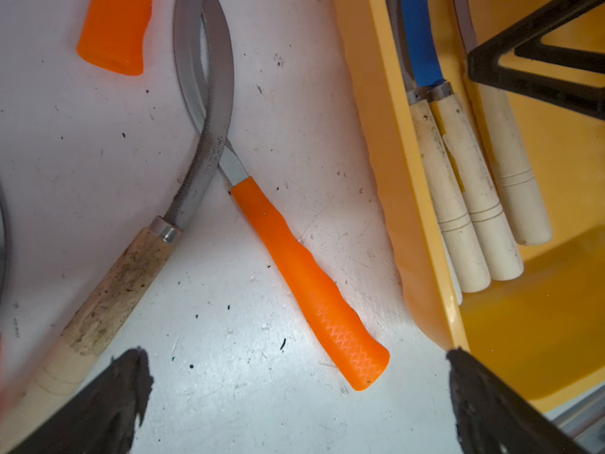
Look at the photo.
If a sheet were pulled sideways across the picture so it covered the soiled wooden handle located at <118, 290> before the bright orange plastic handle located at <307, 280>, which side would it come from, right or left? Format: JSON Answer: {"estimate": "left"}
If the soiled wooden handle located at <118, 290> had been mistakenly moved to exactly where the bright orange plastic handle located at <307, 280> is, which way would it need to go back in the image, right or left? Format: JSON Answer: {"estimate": "left"}
